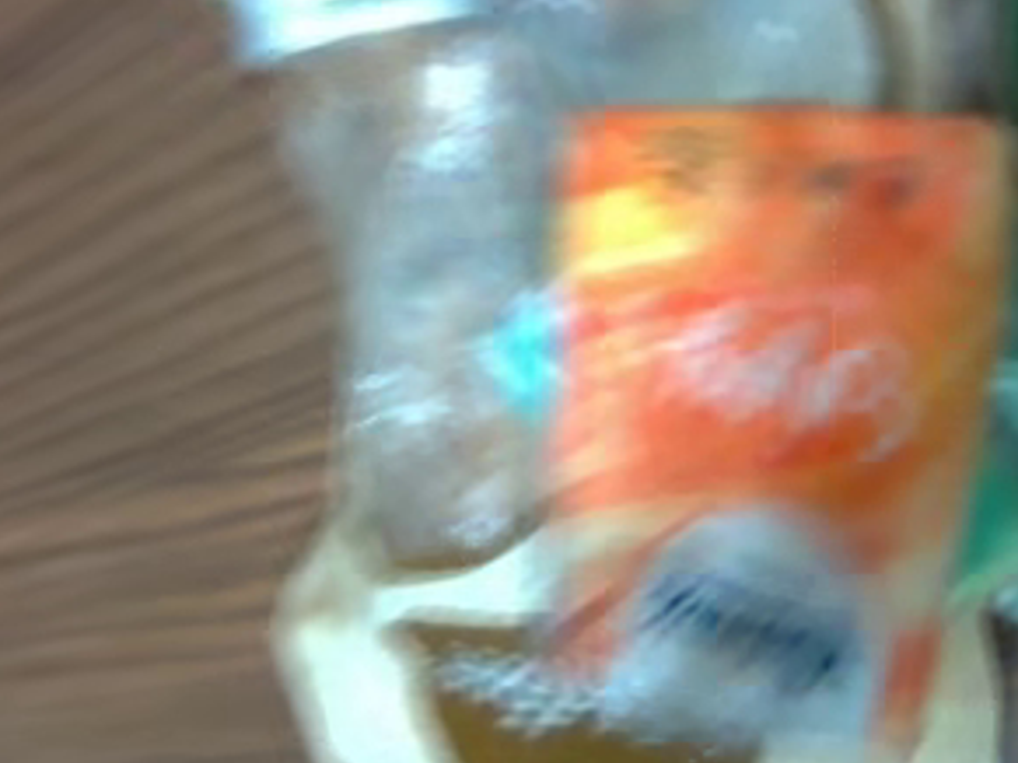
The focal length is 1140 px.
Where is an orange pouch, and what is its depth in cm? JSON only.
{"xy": [788, 232], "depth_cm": 13.0}
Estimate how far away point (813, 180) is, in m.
0.129
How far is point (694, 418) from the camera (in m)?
0.140
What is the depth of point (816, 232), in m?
0.129
